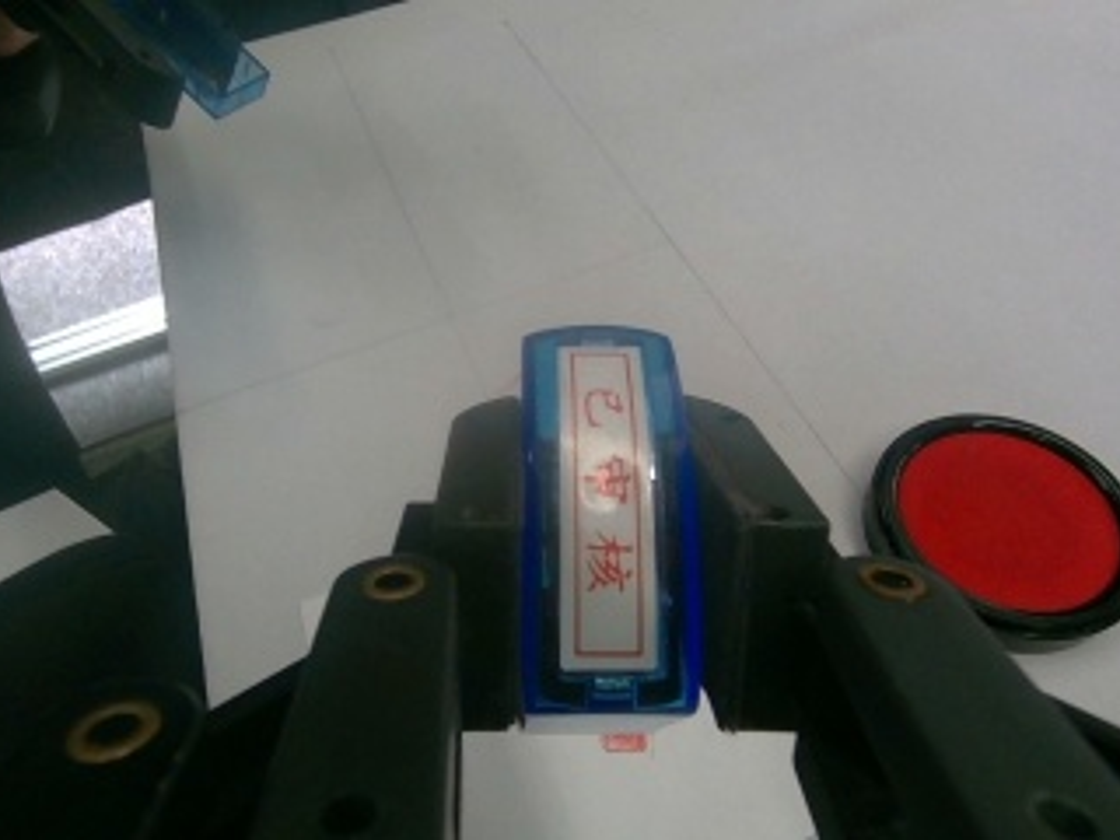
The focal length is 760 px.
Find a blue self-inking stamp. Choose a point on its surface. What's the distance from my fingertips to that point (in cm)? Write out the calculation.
Where the fingertips would meet: pixel (587, 463), depth ≈ 11.2 cm
Blue self-inking stamp: pixel (607, 460), depth ≈ 9.1 cm
Forward = object depth - fingertip depth = 9.1 - 11.2 = -2.1 cm
Right of the fingertips ≈ 0.1 cm
Down from the fingertips ≈ -0.2 cm
Straight-line distance = √(forward² + right² + down²) = √((-2.1)² + 0.1² + (-0.2)²) = 2.1 cm
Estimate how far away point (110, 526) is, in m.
0.309
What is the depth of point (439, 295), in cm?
29.9
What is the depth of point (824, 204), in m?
0.305
